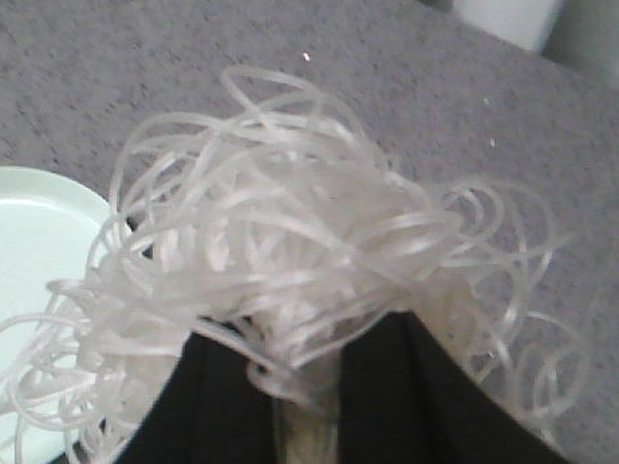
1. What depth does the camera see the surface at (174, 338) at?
11.3 cm.
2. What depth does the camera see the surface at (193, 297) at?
10.8 cm.
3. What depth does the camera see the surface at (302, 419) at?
9.6 cm.
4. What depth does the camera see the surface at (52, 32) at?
48.4 cm.
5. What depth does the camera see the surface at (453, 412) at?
8.1 cm.
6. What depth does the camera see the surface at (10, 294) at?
38.2 cm.
